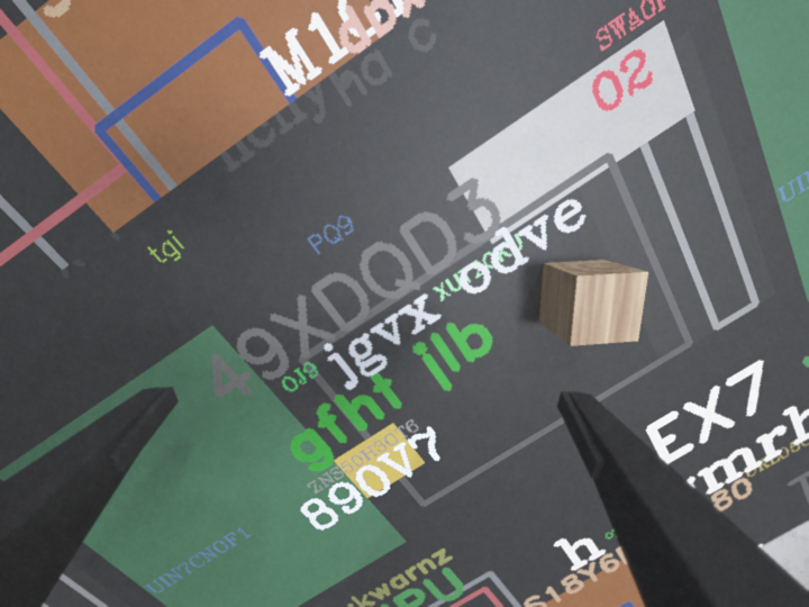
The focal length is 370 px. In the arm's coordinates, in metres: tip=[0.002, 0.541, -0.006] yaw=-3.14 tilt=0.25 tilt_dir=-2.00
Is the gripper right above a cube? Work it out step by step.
Cube: pixel (592, 301)
Spot straight below the gripper: (367, 317)
Offset right in the picture ≈ 0.077 m
Offset up in the picture ≈ 0.012 m
Picture right, in the arm's axes = (cos(yaw), sin(yaw)) = (cos(-3.14), sin(-3.14)) = (-1.000, -0.002)
Picture up, in the arm's axes = (-sin(yaw), cos(yaw)) = (0.002, -1.000)
Move = offset right × picture right + offset up × picture up = 0.077 × (-1.000, -0.002) + 0.012 × (0.002, -1.000) = (-0.077, -0.012) m
Goal = tip + move = (0.002, 0.541) + (-0.077, -0.012) = (-0.075, 0.529) m
Distance to move = √((-0.077)² + (-0.012)²) = 0.078 m
Lined up (within 0.02 m)? 0.078 ≥ 0.02, so no
